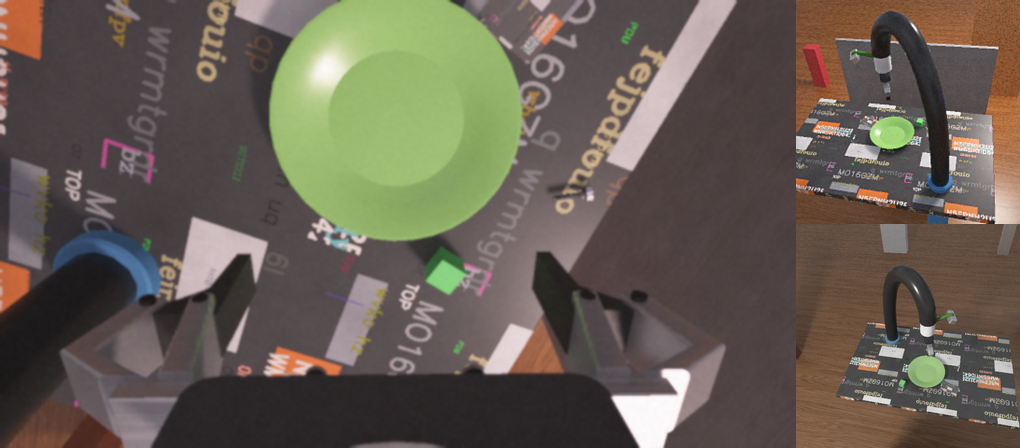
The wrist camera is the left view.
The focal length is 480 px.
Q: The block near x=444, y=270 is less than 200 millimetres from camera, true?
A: no
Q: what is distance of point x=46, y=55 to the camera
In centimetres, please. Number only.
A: 37.4
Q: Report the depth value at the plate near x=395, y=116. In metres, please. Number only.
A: 0.382
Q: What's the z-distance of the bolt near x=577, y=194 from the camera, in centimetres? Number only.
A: 40.1
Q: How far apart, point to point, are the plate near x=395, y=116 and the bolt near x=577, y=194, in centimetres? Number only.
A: 16.5
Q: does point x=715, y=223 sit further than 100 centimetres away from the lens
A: no
